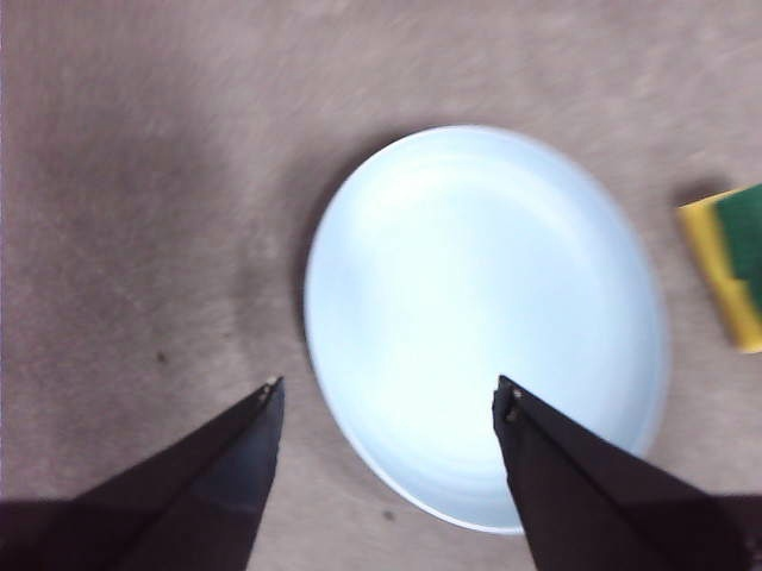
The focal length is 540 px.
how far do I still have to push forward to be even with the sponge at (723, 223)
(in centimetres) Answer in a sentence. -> The remaining forward travel before the fingers are even with the sponge at (723, 223) is 23.1 cm.
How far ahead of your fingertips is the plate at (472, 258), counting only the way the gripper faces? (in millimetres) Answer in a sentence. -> The axial distance from the jaws to the plate at (472, 258) is 177 mm.
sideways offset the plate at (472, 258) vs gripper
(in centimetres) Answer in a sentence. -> I need to move sideways to line up with the plate at (472, 258), and the move is 4.4 cm right.
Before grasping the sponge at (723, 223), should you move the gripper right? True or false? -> True.
